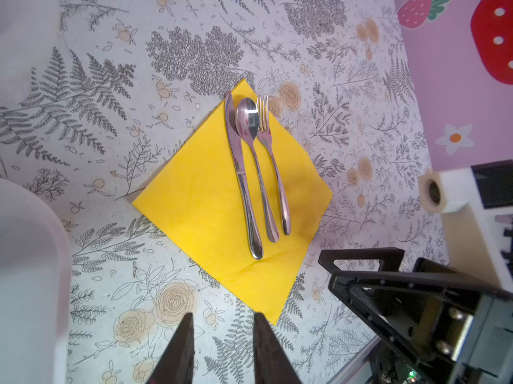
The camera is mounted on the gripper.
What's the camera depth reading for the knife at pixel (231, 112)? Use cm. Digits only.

25.5

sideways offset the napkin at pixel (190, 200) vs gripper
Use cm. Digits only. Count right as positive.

-3.4

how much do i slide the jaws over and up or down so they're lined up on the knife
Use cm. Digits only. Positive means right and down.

+1.0, -6.1

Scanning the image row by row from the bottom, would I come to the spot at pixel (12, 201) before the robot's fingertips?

no

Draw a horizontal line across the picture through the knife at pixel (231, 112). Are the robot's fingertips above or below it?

below

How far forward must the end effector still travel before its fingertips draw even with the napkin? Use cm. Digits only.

13.9

